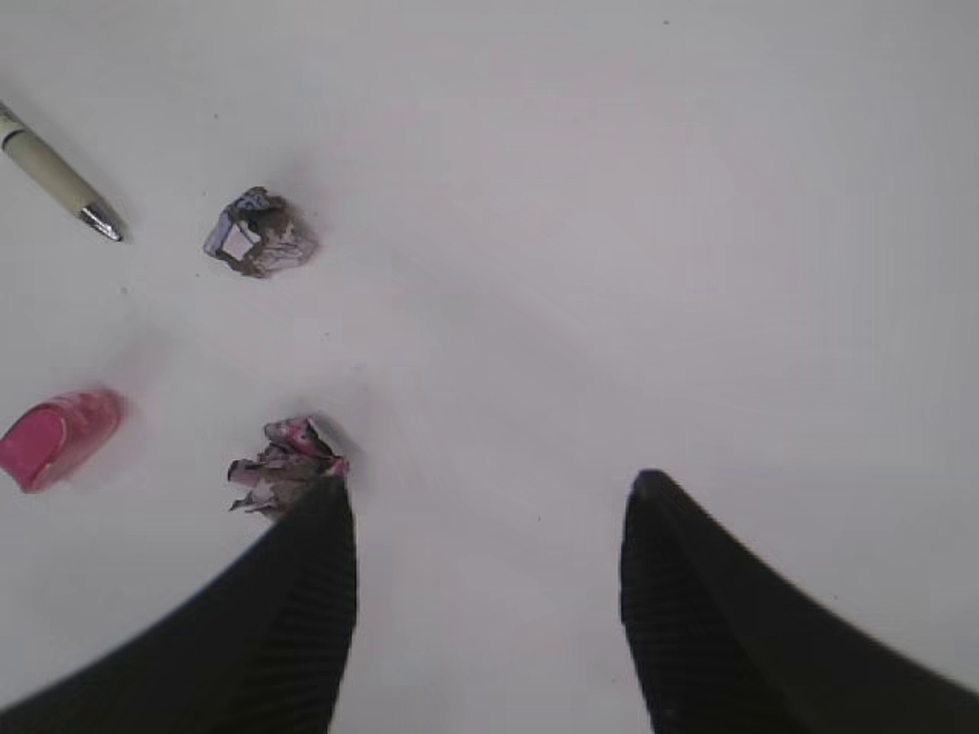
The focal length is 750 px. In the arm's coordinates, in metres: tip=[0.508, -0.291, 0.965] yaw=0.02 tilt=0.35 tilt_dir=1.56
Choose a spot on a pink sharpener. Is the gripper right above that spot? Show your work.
Pink sharpener: at (66, 428)
Where the gripper would land: (472, 367)
Error right in the image ≈ -0.141 m
Error up in the image ≈ -0.016 m
Image right, in the arm's axes = (cos(yaw), sin(yaw)) = (cos(0.02), sin(0.02)) = (1.000, 0.020)
Image up, in the arm's axes = (-sin(yaw), cos(yaw)) = (-0.020, 1.000)
Move = error right × image right + error up × image up = -0.141 × (1.000, 0.020) + (-0.016) × (-0.020, 1.000) = (-0.141, -0.019) m
Target = tip + move = (0.508, -0.291) + (-0.141, -0.019) = (0.367, -0.310) m
Distance to move = √((-0.141)² + (-0.019)²) = 0.142 m
Lined up (within 0.02 m)? 0.142 ≥ 0.02, so no
